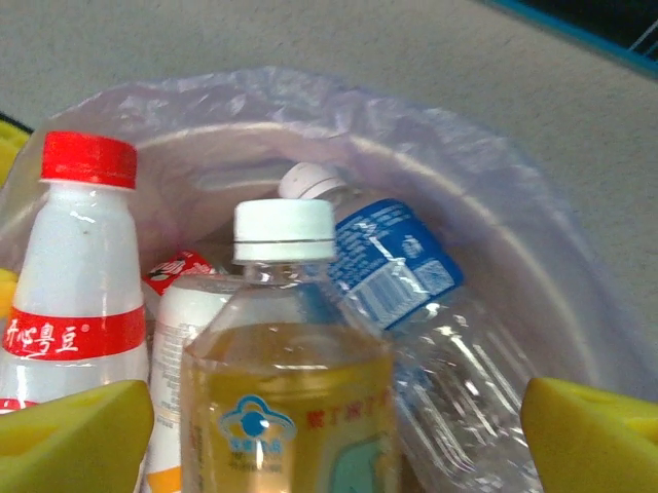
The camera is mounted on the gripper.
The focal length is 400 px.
Tap the white-capped amber bottle at (287, 359) on its side farthest from the blue-label bottle at (397, 263). Does it scoot left or right as the camera sees it?
Right
If the photo were rotated 180 degrees, which side of the blue-label bottle at (397, 263) would the white-capped amber bottle at (287, 359) be on, left or right?
Right
With y growing downward, would a filter keeping objects whose y is greater than the y of the white-capped amber bottle at (287, 359) keep the blue-label bottle at (397, 263)?
No
